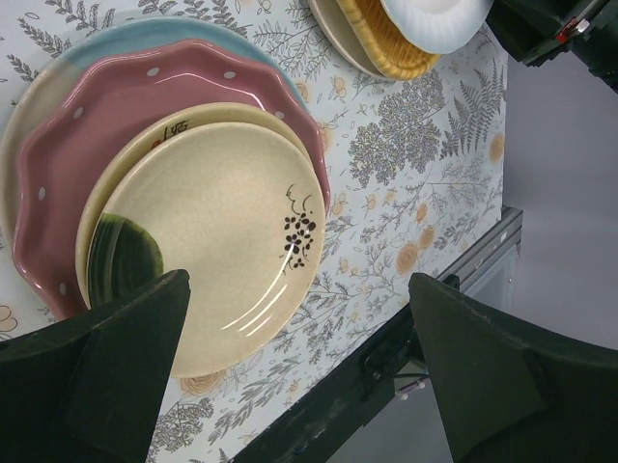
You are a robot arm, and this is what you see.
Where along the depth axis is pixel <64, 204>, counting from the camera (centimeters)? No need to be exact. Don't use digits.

nineteen centimetres

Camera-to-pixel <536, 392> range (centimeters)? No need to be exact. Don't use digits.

seven centimetres

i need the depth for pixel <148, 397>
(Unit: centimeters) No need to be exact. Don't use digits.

eleven centimetres

